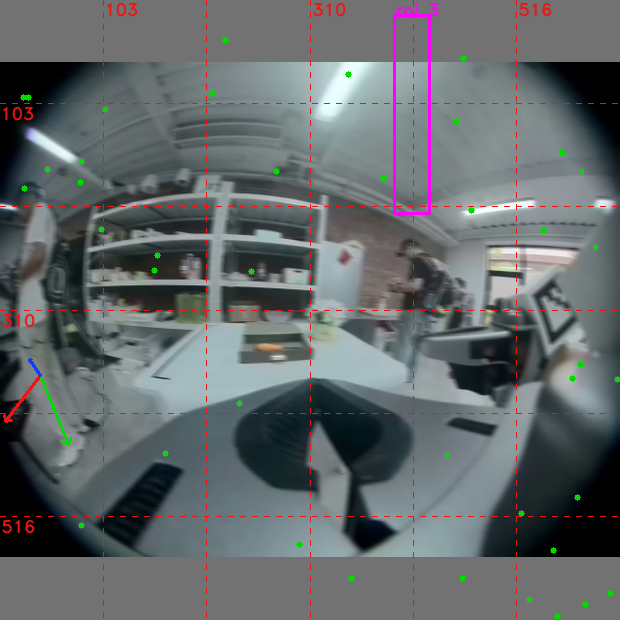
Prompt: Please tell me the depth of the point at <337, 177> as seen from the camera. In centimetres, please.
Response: 154 centimeters.

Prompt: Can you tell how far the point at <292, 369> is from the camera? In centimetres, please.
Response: 41 centimeters.

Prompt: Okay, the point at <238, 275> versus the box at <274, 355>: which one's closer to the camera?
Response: The box at <274, 355>.

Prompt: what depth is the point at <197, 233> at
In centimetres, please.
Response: 151 centimeters.

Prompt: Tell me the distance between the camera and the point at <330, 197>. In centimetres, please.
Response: 199 centimeters.

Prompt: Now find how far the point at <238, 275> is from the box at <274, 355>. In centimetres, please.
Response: 120 centimeters.

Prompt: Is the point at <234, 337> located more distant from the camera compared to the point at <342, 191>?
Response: No.

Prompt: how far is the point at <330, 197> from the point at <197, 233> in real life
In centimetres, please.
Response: 202 centimeters.

